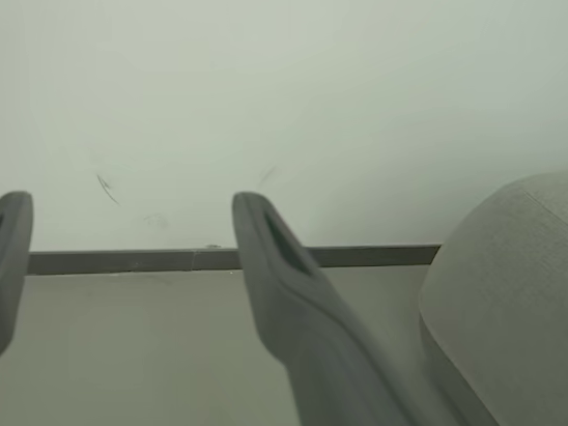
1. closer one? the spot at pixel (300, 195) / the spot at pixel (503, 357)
The nearer one is the spot at pixel (503, 357).
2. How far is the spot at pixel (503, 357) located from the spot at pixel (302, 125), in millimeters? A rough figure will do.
Straight line: 399 millimetres.
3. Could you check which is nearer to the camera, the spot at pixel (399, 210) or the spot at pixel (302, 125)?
The spot at pixel (302, 125) is closer to the camera.
